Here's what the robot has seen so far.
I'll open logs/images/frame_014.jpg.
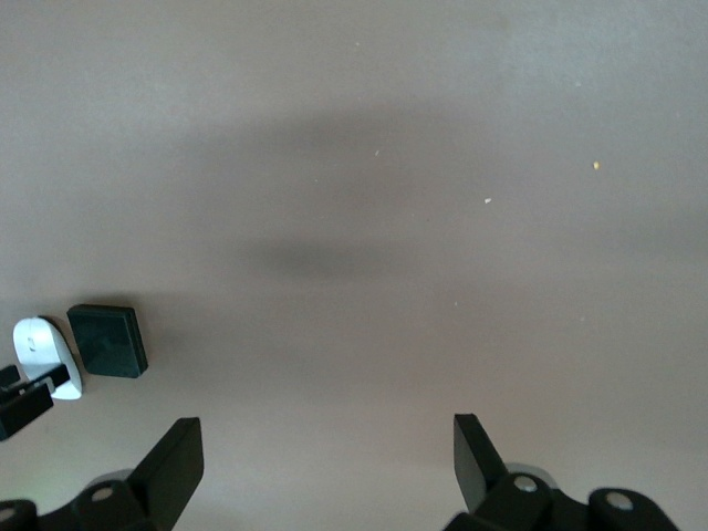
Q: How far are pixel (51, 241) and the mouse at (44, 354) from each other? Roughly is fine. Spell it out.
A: Fourteen centimetres.
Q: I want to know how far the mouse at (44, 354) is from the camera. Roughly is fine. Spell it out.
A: Forty-nine centimetres.
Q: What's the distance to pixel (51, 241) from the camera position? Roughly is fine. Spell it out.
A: Forty-six centimetres.
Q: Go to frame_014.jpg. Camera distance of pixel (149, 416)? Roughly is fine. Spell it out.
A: Fifty-four centimetres.
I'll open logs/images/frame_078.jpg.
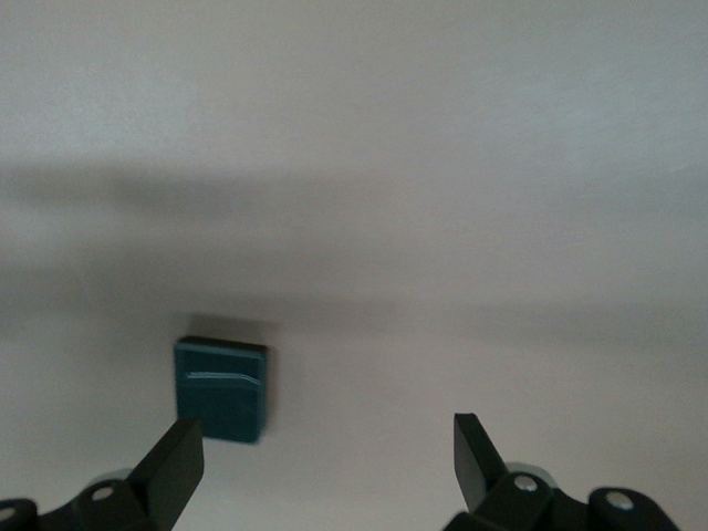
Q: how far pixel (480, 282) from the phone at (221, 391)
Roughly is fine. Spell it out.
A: Twenty-one centimetres.
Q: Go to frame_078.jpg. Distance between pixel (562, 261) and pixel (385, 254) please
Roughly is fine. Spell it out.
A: Twelve centimetres.
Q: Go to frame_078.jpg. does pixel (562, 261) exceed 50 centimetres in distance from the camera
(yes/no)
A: No.
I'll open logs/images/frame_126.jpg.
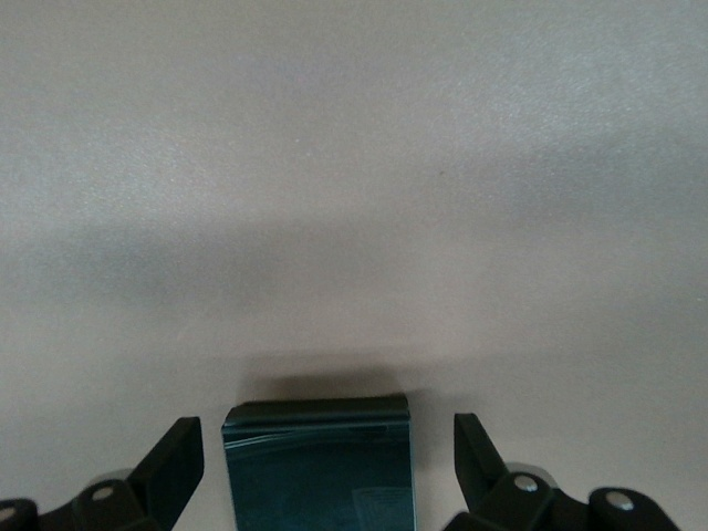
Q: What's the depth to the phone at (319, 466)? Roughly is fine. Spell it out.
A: Sixteen centimetres.
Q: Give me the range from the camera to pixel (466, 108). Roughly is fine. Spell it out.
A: Fifteen centimetres.
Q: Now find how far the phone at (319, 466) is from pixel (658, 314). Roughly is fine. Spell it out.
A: Fourteen centimetres.
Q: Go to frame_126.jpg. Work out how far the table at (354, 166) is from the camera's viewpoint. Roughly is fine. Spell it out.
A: Sixteen centimetres.
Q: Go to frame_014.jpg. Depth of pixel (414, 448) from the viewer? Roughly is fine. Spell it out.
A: Forty-seven centimetres.
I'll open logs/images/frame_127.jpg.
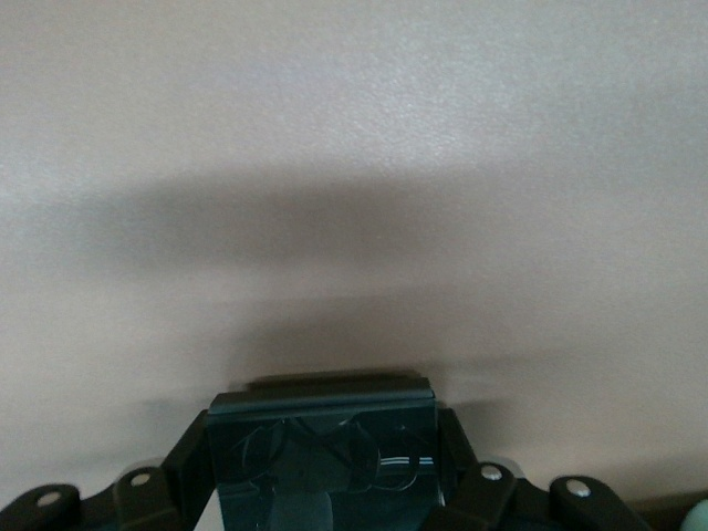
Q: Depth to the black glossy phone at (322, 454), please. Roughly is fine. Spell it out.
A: Fourteen centimetres.
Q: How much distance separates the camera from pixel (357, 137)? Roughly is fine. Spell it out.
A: Thirteen centimetres.
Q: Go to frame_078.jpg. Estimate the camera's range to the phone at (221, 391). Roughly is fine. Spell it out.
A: Thirty-three centimetres.
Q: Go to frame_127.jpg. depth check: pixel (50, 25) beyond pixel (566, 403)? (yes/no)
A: No.
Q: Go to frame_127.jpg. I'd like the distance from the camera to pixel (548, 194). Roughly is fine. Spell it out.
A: Thirteen centimetres.
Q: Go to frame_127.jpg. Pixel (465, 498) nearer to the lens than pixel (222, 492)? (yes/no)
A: Yes.
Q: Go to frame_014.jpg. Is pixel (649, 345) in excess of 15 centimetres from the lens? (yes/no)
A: Yes.
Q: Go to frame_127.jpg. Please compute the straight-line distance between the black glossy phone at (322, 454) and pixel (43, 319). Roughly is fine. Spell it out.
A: Eleven centimetres.
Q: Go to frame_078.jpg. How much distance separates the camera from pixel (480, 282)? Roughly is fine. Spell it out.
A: Thirty-one centimetres.
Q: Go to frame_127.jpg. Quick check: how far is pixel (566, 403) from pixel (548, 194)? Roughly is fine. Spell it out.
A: Seven centimetres.
